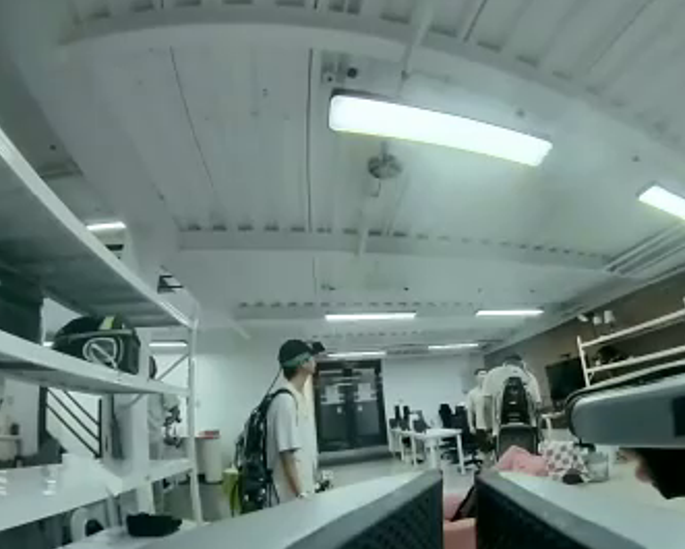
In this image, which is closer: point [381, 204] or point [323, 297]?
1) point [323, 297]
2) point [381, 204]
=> 2) point [381, 204]
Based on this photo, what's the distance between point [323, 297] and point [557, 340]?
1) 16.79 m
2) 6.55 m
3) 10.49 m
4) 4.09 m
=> 4) 4.09 m
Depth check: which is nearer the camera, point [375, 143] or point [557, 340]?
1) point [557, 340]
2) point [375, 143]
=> 2) point [375, 143]
